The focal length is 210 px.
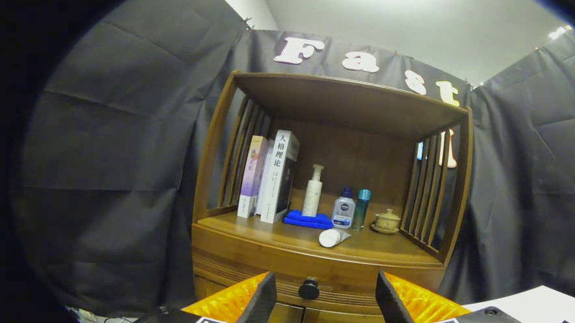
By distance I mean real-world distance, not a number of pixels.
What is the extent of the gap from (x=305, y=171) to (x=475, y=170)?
101.9cm

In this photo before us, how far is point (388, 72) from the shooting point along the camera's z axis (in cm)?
133.4

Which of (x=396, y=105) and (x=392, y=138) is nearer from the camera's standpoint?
(x=396, y=105)

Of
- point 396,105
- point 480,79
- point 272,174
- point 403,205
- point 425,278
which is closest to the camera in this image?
point 425,278

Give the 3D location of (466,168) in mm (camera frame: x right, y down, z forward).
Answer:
(346, 1, 309)

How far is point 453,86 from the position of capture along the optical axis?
1256mm

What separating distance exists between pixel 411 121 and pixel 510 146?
940 millimetres

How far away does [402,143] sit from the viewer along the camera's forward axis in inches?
26.96

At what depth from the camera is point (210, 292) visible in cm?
37.7

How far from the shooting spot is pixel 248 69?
1277 millimetres

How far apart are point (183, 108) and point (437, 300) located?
1.173m

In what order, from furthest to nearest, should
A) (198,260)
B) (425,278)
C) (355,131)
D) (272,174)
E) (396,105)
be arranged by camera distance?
(355,131) → (272,174) → (396,105) → (198,260) → (425,278)

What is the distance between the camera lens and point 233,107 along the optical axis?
97.1 centimetres

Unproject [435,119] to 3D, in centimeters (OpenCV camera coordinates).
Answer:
(36.4, -14.2, 43.8)

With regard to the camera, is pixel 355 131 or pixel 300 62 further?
pixel 300 62

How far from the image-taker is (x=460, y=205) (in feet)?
0.985

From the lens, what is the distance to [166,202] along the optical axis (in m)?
0.848

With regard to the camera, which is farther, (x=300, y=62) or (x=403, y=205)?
(x=300, y=62)

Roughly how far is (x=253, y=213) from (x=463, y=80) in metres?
2.003

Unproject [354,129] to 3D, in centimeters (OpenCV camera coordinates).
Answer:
(22.8, -13.4, 71.1)

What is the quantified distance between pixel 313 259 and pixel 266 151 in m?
0.357

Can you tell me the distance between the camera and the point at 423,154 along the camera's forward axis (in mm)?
559

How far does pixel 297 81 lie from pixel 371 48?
144.2 cm
